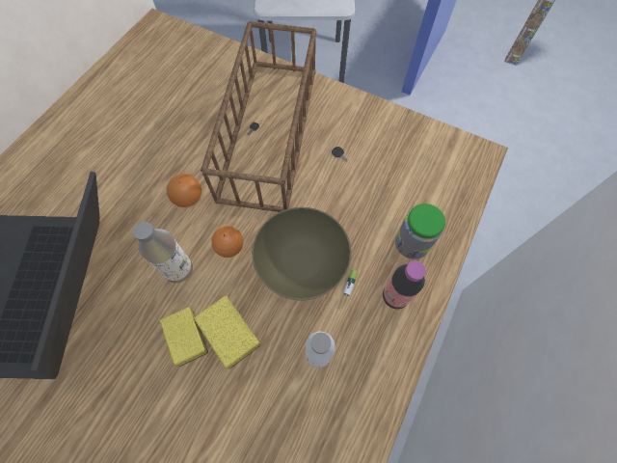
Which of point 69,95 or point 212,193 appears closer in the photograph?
point 212,193

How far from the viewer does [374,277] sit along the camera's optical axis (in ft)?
2.519

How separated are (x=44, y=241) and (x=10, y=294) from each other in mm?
114

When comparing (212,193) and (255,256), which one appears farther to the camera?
(212,193)

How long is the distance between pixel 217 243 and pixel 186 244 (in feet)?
0.306

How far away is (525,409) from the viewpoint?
2.411 ft

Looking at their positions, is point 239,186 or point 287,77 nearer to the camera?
point 239,186

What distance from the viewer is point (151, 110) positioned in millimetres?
939

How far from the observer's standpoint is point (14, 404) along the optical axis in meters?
0.672

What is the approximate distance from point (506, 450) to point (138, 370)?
693 mm

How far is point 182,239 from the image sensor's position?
0.800 m

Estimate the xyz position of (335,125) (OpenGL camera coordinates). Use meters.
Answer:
(0.062, 0.248, -0.921)

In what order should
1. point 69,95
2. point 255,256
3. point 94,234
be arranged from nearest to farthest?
point 255,256 → point 94,234 → point 69,95

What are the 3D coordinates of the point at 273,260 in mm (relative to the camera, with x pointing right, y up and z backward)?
(-69, -58, -770)

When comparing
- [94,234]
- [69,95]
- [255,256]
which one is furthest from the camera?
[69,95]

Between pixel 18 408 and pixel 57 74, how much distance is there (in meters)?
0.725

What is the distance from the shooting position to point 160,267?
2.228ft

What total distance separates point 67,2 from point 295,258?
2.514 feet

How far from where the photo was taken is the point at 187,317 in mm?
703

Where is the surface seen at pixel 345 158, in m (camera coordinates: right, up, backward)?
(0.083, 0.164, -0.880)

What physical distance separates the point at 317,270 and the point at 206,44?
68.7cm

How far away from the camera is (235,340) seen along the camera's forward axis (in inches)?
26.99

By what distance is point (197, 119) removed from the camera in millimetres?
929
